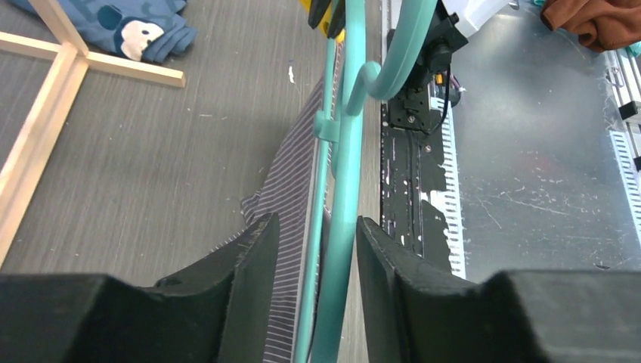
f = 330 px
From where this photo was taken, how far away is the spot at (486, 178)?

532 mm

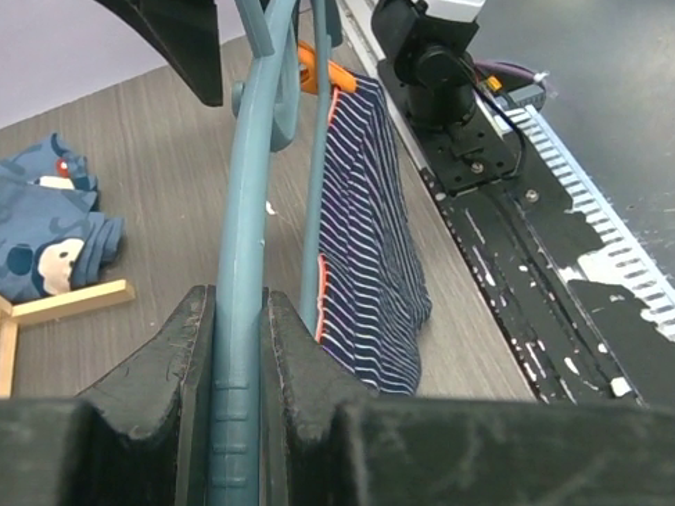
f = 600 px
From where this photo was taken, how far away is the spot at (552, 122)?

612 mm

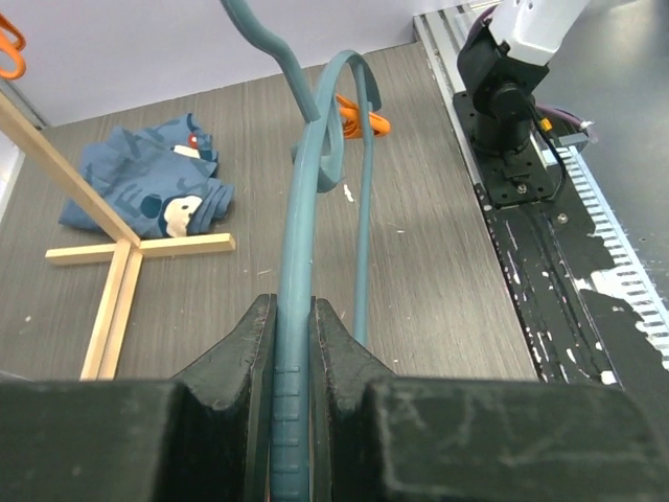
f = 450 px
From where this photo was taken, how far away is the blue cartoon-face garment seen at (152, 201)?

593 mm

